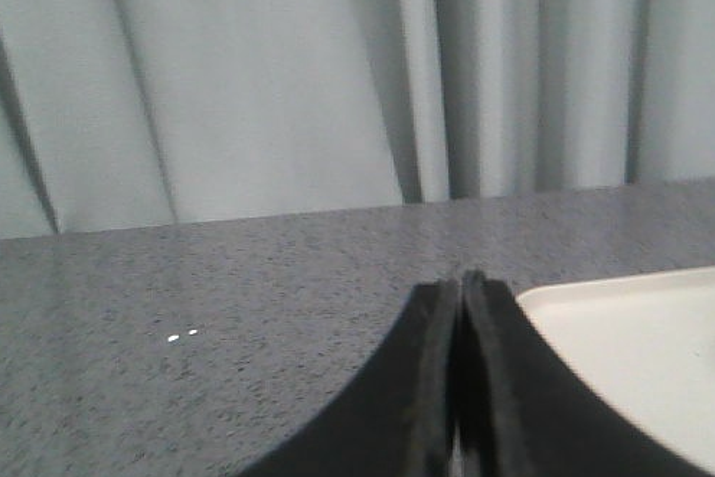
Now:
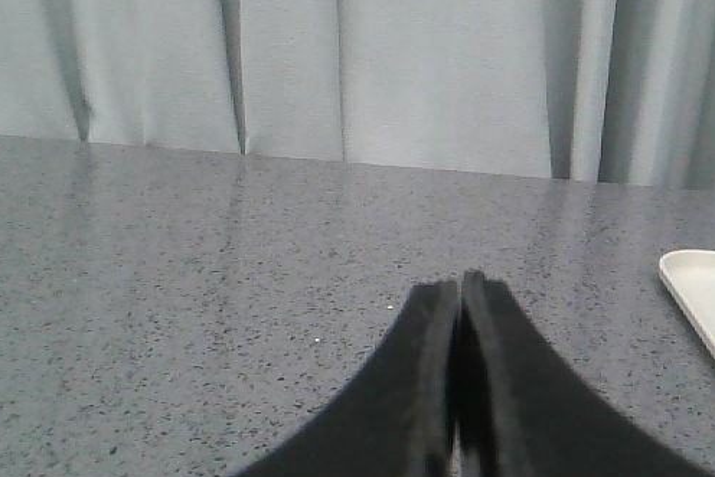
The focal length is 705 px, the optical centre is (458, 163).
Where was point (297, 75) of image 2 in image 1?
[102, 142]
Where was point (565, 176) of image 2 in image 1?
[417, 199]
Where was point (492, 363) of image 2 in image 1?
on the gripper
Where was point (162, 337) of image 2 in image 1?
out of view
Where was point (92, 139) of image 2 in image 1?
out of view
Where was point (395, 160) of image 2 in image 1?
[233, 212]
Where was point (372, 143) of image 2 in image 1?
[204, 198]
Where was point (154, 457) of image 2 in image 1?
out of view
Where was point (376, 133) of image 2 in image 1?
[207, 187]
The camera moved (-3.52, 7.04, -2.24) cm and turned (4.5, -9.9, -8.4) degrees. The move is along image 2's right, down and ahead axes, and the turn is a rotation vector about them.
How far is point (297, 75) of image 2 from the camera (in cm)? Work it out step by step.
In image 1: (102, 142)
Lens distortion: small
With the camera's turn undone = (102, 142) rotated by (-4.5, 9.9, 8.4) degrees = (246, 157)
Parallax in y = 157 − 75 = 82 px
Pixels from centre = 157 − 163 = -6 px
Depth = (focal length × move down − pixels from centre × move ahead) ÷ parallax = (705 × 7.04 − (-6) × (-2.24)) ÷ 82 = (4963.2 − 13.44) ÷ 82 = 4949.76 ÷ 82 = 60.4 cm
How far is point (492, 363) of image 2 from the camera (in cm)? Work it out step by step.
In image 1: it moves with the camera, so can't triangulate
Depth ≈ 8.5 cm
